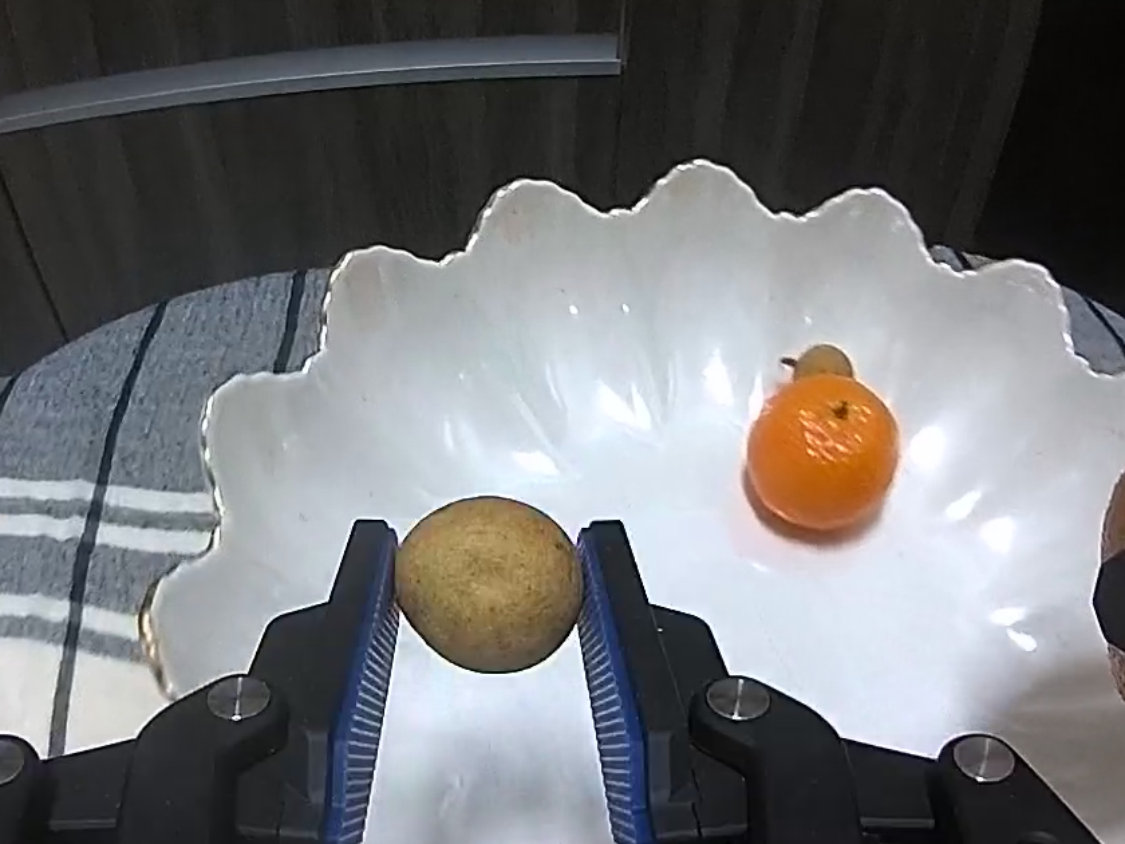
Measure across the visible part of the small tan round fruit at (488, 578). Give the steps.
True size ≈ 2.4 cm
Opposite edges: (488, 497), (488, 671)
Size in pixels = 671 − 497 = 174 px
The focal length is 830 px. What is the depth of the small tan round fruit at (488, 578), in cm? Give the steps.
Depth = focal length × true size ÷ size in pixels = 830 × 2.4 ÷ 174 = 11.4 cm
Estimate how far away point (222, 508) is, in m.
0.189
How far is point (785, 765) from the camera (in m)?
0.066
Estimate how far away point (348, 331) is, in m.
0.235
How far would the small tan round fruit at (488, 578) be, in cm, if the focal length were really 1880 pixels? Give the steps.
Depth = focal length × true size ÷ size in pixels = 1880 × 2.4 ÷ 174 = 25.9 cm
